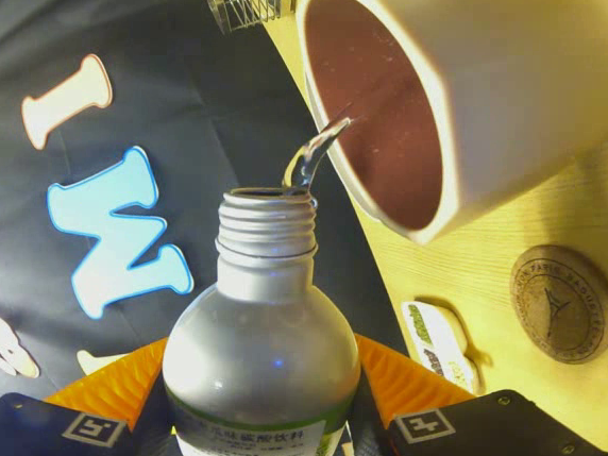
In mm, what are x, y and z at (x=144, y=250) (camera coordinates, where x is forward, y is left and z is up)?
(633, 311, -56)

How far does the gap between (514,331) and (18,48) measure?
1194 millimetres

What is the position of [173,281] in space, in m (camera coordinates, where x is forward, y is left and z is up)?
(0.633, 0.247, -0.122)

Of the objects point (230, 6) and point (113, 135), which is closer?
point (230, 6)

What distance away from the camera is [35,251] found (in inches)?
25.01

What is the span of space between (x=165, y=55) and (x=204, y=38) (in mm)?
97

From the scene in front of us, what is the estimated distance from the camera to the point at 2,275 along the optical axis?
0.640m

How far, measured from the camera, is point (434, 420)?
2.86 inches

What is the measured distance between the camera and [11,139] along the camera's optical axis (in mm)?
629

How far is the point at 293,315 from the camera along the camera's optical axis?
97mm

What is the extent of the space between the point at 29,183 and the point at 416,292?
841 mm

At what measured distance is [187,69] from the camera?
623 mm

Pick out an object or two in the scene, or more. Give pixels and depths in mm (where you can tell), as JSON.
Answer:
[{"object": "round coaster", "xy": [563, 304]}, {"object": "thin stream", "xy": [316, 156]}, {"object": "bottle", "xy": [262, 365], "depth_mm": 88}, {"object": "cup", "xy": [474, 87]}]

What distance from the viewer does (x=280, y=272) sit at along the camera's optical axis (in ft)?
0.311

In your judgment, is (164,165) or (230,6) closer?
(230,6)

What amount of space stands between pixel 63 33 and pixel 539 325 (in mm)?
1095

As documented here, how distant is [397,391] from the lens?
0.097 metres

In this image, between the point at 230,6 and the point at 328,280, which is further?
the point at 328,280
